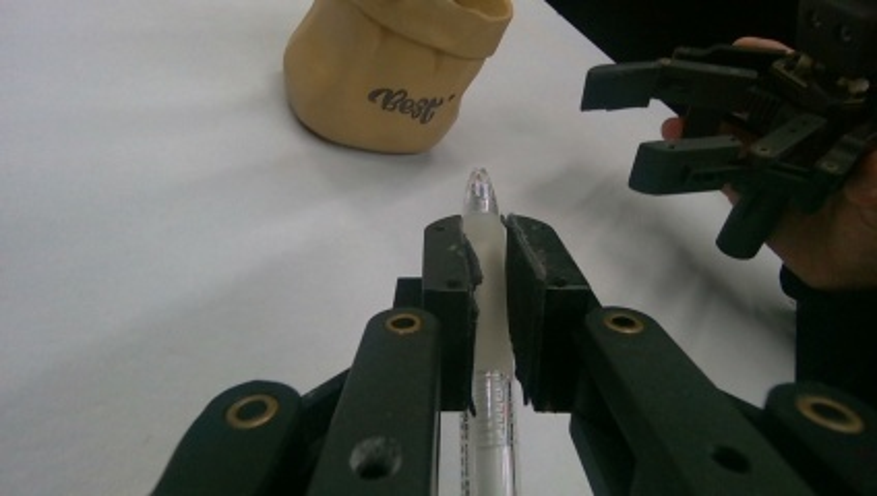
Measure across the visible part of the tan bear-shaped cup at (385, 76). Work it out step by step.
Real span ≈ 8.1 cm
Edges: (286, 76), (474, 76)
Apparent span = 474 - 286 = 188 px
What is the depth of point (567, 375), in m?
0.079
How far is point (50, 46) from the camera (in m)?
0.163
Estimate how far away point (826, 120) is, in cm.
19.5
